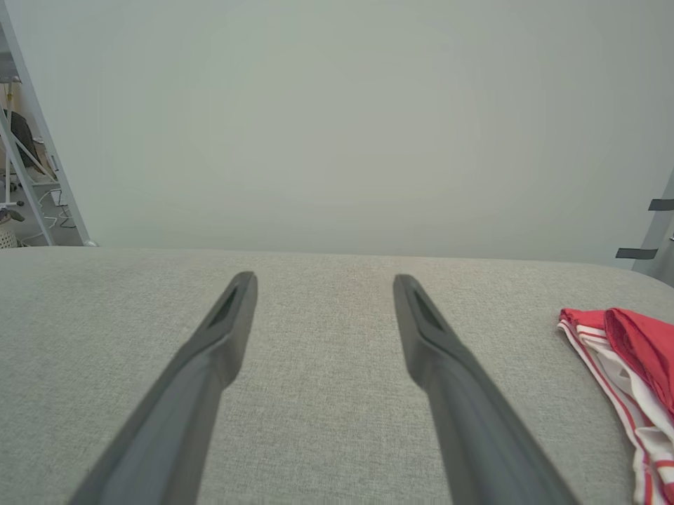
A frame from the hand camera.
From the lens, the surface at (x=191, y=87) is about 0.605m away.
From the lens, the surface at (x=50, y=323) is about 0.331m away.
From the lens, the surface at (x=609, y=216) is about 0.612m away.
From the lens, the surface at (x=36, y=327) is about 0.325m away.
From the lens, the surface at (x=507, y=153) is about 0.585m away.
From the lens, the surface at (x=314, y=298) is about 0.373m away.
